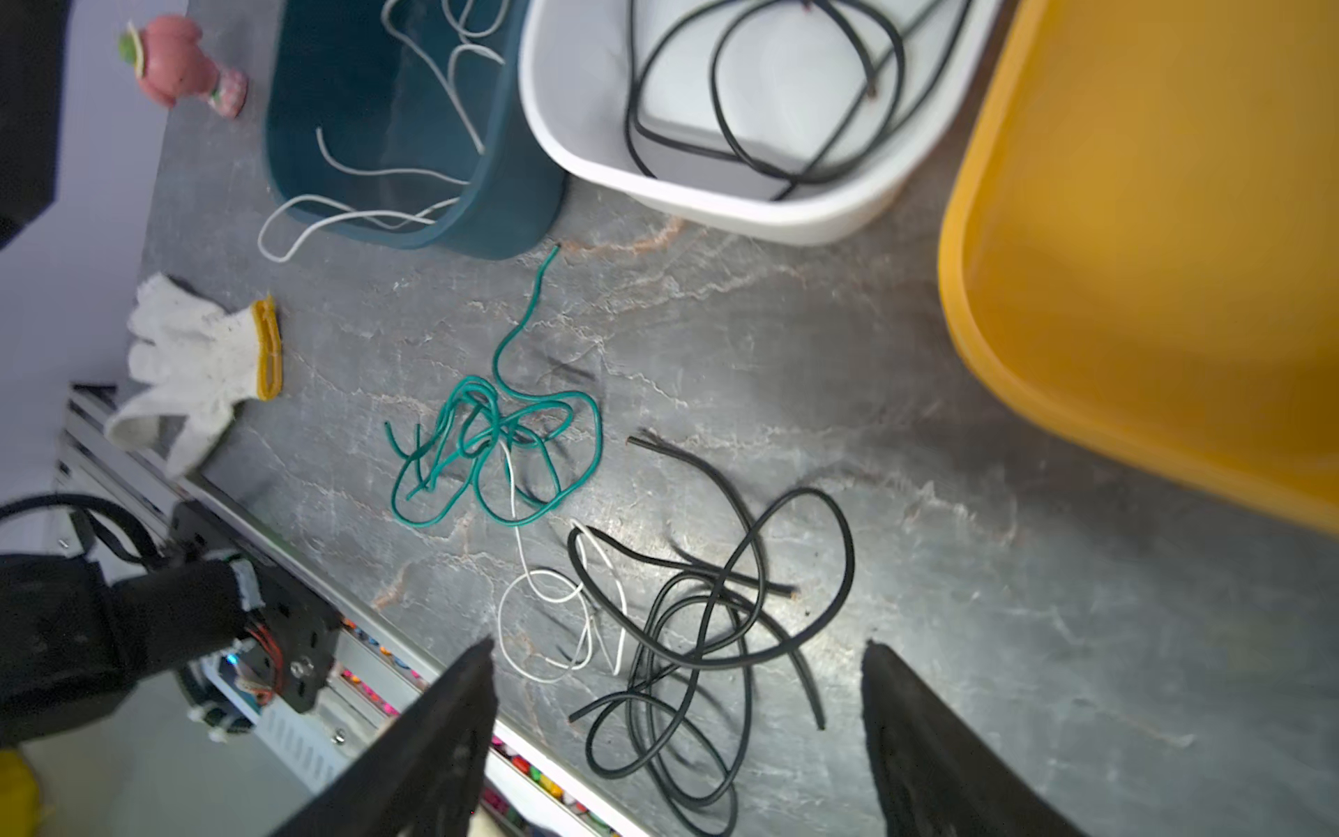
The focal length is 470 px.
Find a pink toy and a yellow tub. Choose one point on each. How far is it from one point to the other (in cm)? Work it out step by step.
Pink toy: at (174, 68), depth ≈ 33.2 cm
Yellow tub: at (1141, 239), depth ≈ 16.6 cm
Difference in the image plane ≈ 54.9 cm
Depth difference = 33.2 - 16.6 = 16.6 cm
Distance = √(difference in the image plane² + depth difference²) = √(54.9² + 16.6²) = 57.4 cm
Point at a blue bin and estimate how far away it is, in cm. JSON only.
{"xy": [356, 85], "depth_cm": 27.8}
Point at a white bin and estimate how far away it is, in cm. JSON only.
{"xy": [792, 79], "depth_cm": 21.1}
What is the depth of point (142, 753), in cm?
40.0
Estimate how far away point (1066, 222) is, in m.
0.174
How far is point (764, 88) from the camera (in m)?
0.216
